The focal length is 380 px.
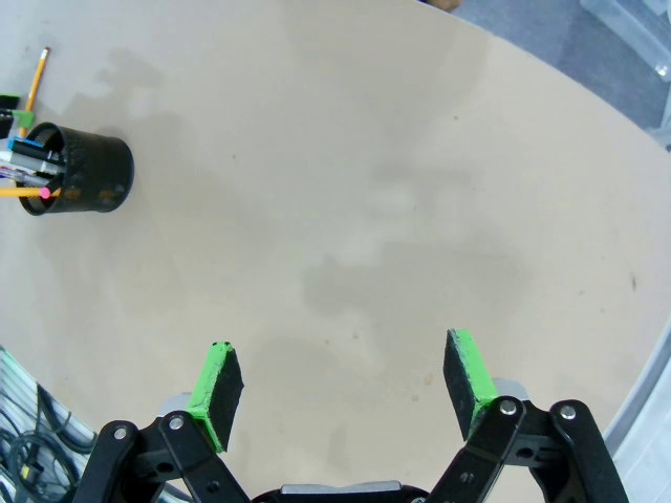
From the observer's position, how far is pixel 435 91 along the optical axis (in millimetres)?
301

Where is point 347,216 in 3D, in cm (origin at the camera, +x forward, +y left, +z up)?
(32.2, -1.0, 3.6)

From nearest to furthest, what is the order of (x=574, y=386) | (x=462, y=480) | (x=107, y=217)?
(x=462, y=480)
(x=574, y=386)
(x=107, y=217)

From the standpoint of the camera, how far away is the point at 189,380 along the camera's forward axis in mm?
360

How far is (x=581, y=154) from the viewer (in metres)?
0.290

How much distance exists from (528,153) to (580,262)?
0.111 meters

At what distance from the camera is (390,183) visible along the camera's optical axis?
31.5 cm

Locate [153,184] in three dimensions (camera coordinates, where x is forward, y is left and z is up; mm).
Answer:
(341, 180, 73)

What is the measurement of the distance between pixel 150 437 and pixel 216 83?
325 millimetres

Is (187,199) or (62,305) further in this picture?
(62,305)

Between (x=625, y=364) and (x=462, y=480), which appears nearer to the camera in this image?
(x=462, y=480)

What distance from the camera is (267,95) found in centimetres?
31.9

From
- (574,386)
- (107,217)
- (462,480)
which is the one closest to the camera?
(462,480)

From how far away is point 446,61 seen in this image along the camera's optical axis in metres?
0.296

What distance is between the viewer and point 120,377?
37.2 cm

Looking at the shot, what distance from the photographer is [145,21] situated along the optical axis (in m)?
0.323

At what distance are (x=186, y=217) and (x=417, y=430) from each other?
30.1 cm

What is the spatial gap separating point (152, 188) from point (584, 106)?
42.5 cm

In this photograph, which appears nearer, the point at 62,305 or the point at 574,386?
the point at 574,386

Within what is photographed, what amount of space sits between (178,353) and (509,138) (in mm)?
376

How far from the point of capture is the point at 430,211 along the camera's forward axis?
31.4cm

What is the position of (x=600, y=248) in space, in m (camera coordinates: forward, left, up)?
(0.298, -0.248, 0.009)

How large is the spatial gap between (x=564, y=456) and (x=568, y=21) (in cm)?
154.3
